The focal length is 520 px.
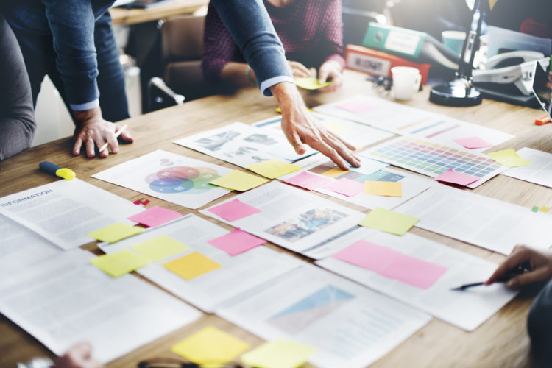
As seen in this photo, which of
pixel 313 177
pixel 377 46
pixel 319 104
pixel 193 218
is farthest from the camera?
pixel 377 46

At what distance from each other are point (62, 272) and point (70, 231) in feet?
0.50

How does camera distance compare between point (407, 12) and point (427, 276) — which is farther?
point (407, 12)

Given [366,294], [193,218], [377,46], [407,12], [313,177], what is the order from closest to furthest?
[366,294] → [193,218] → [313,177] → [377,46] → [407,12]

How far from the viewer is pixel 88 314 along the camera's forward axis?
0.80 metres

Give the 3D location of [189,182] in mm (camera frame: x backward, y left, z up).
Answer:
(-1246, 209, 3)

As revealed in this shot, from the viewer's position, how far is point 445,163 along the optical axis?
1370mm

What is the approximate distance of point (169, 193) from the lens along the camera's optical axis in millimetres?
1191

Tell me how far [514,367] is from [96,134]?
3.88 feet

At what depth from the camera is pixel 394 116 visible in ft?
5.59

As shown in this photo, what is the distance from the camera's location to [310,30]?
2217 mm

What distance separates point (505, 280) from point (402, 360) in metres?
0.28

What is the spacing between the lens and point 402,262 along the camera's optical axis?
935 mm

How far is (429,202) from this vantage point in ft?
3.82

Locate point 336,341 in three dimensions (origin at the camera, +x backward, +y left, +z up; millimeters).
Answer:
(-745, -88, -228)

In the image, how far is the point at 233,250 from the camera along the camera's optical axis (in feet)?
3.17

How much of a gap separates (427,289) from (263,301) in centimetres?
28

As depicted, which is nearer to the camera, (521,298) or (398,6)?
(521,298)

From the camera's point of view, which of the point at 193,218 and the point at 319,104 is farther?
the point at 319,104

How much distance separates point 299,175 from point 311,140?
0.13 m

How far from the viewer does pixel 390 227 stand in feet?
3.45

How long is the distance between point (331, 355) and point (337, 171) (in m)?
0.67

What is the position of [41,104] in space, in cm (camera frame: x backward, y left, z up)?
(-296, 135, 45)
